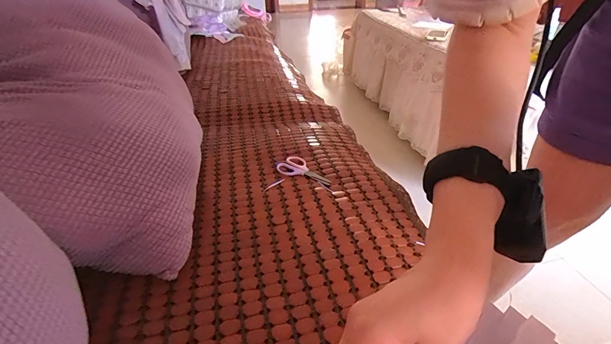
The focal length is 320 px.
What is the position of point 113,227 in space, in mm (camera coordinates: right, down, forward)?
(-229, 66, 385)

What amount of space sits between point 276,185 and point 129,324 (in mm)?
307

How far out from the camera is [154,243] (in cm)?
41.0

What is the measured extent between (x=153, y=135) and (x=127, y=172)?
78 millimetres

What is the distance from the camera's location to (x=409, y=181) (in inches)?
81.60

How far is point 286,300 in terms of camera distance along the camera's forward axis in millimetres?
405

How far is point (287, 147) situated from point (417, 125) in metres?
0.79

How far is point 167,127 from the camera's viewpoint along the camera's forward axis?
0.50 meters

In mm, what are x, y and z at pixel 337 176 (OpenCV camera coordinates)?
(62, 8, 618)

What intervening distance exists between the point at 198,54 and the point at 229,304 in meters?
1.08

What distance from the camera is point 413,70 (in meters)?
1.34

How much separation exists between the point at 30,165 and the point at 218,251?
0.25 meters

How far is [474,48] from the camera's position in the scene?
261mm

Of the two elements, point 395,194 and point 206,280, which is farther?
point 395,194

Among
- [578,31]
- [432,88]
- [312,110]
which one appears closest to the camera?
[578,31]

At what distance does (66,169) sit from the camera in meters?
0.37

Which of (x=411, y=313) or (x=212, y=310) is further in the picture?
(x=212, y=310)

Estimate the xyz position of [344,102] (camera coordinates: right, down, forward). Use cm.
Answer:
(27.7, -49.4, 230.8)

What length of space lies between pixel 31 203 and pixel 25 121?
0.11 metres

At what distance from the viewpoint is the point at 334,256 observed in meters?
0.46

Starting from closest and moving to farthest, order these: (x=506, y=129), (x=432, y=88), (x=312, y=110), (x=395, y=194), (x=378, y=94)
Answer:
(x=506, y=129), (x=395, y=194), (x=312, y=110), (x=432, y=88), (x=378, y=94)

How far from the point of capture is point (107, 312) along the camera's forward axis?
1.273 ft

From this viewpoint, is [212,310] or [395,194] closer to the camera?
[212,310]
